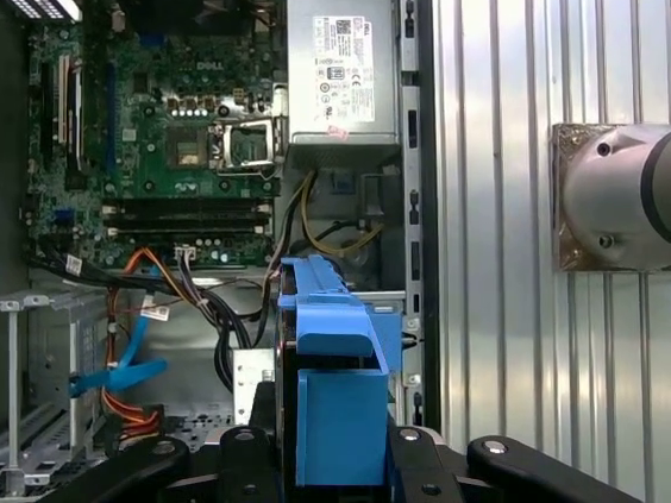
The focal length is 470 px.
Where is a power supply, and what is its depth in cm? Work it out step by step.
Location: (344, 5)
Opposite edges: (288, 54), (395, 53)
Span in the image = sqrt((395 - 288)^2 + (54 - 53)^2) = 107 px
Physical span: about 7.7 cm
Depth = focal length * physical span / span in the image = 470 * 7.7 / 107 = 33.8 cm
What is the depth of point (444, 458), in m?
0.113
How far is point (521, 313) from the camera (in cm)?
50.4
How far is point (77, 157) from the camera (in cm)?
39.9
